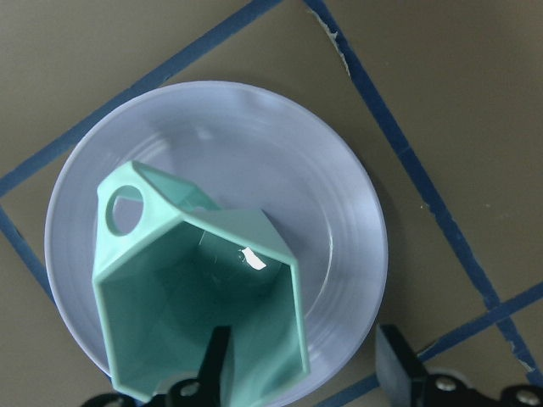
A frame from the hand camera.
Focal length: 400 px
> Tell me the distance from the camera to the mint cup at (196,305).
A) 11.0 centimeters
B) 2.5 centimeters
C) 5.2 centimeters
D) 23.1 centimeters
D) 23.1 centimeters
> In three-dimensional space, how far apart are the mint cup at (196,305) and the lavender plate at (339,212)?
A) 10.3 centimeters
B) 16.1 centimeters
A) 10.3 centimeters
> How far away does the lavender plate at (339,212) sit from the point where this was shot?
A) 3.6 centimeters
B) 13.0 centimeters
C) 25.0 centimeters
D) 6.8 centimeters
C) 25.0 centimeters
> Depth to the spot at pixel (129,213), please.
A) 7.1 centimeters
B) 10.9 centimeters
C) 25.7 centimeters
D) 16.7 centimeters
C) 25.7 centimeters
